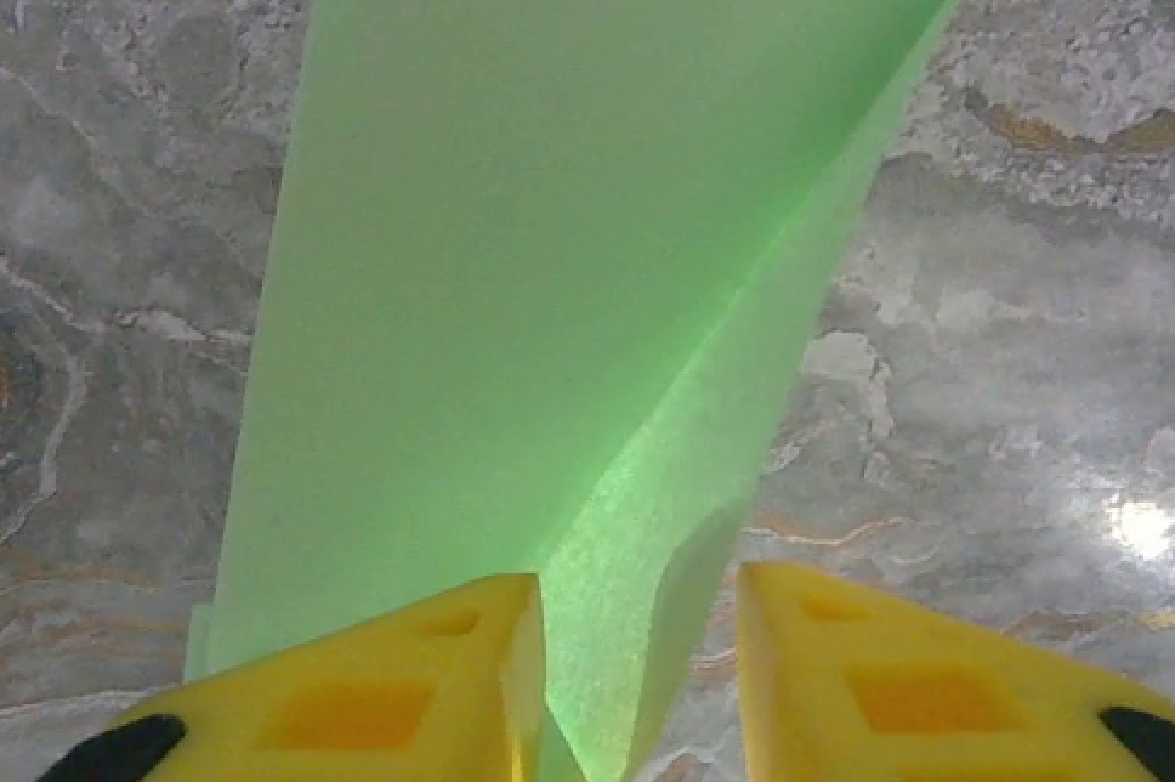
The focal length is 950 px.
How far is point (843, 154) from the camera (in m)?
0.125
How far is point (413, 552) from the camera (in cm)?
13.1
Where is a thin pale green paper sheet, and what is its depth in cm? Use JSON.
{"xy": [615, 59], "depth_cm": 12.0}
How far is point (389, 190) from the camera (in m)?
0.123
